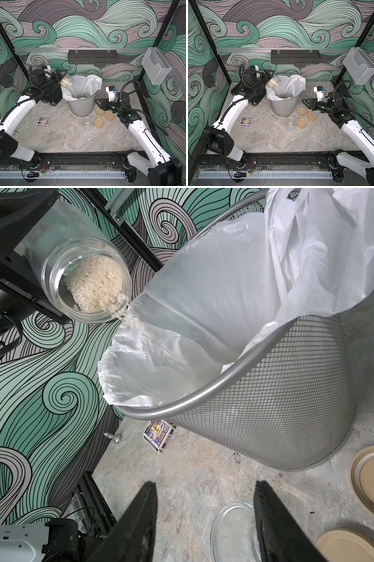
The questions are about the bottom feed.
Prompt: Does the moldy rice near <95, 282> measure less than 0.08 metres from side to side? Return JSON.
Response: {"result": true}

Prompt: Give me the depth of the white liner near <222, 284>. Give it in m. Roughly is fine. Return JSON.
Response: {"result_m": 0.34}

